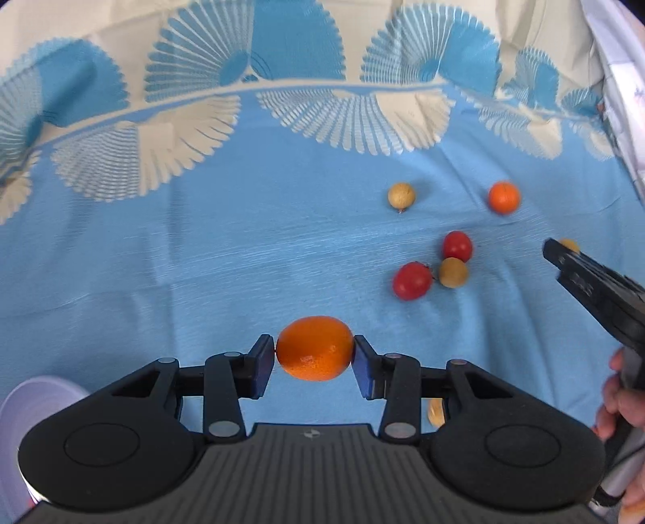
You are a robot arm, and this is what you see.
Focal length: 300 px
At which pixel can you see a tangerine, and how far away, in meters?
[315, 349], 0.127 m

Measure how far the spot at pixel [301, 374] and the spot at pixel [356, 96] are from each other. (in meters)
0.356 m

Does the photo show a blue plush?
no

